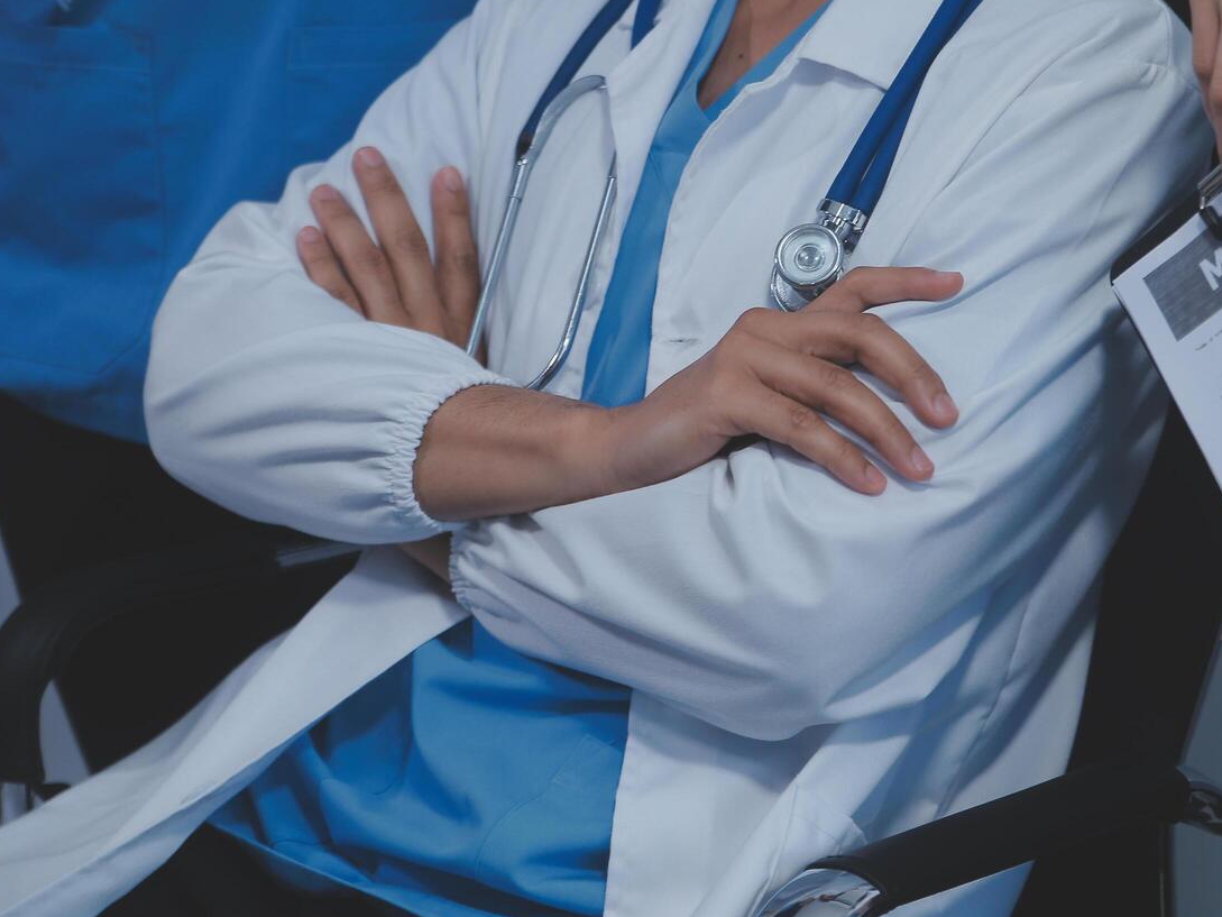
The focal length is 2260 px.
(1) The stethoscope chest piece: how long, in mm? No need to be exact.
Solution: 57
